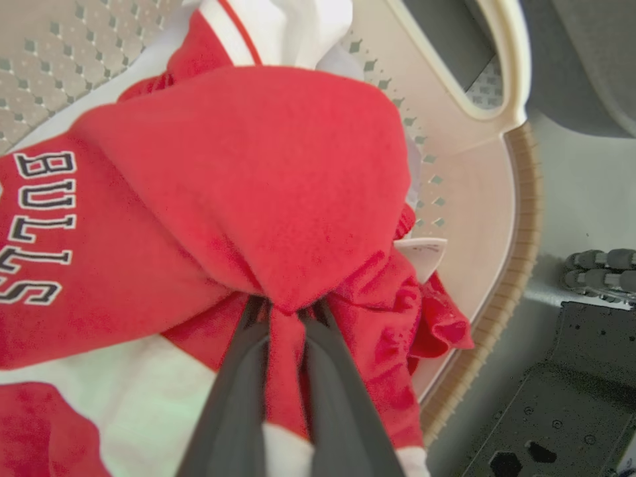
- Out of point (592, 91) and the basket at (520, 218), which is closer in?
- The basket at (520, 218)
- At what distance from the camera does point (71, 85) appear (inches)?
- 6.0 in
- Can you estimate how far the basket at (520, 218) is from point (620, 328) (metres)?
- 0.349 m
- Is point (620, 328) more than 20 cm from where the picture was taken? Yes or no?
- Yes
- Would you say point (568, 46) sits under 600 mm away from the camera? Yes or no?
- Yes
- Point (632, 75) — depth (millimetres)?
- 347 mm
